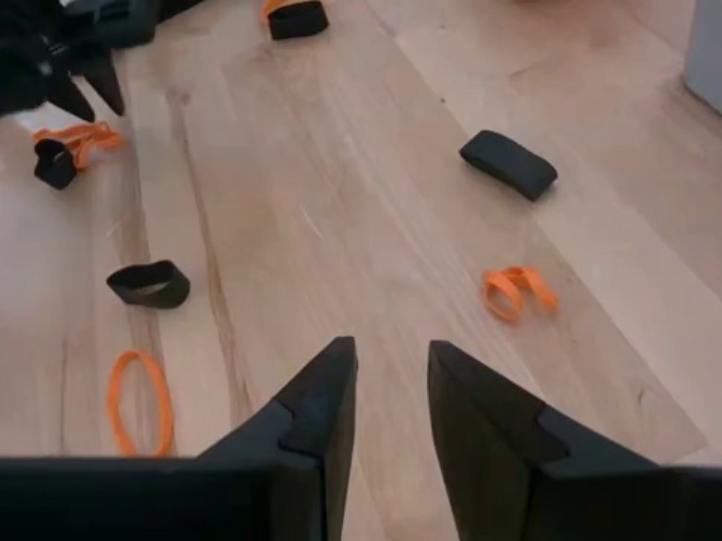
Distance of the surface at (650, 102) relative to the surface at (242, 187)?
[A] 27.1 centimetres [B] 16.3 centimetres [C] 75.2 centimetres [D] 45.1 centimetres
[A]
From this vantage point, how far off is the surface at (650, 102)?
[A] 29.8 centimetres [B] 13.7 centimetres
[A]
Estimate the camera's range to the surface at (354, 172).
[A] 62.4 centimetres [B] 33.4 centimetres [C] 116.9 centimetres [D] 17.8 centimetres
[B]
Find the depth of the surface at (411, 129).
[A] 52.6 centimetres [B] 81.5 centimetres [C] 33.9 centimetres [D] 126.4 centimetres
[C]
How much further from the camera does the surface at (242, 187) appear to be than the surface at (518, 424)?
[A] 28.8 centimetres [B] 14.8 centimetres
[A]
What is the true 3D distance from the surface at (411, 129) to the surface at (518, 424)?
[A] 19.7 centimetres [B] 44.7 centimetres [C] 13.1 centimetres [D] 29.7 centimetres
[D]
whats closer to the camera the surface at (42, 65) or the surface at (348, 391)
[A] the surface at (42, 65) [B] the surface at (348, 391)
[B]
